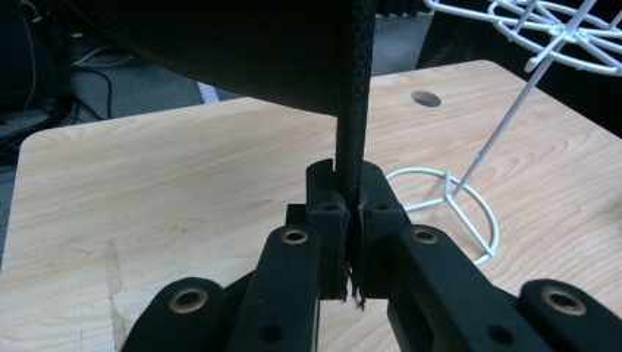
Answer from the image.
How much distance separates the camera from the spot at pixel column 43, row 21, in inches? 49.8
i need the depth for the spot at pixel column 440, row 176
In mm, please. 394
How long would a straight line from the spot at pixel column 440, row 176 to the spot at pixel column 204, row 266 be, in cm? 29.0
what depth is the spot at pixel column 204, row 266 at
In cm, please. 28.1
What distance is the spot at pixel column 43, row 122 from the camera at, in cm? 119.1
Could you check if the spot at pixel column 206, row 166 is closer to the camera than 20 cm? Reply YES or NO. NO
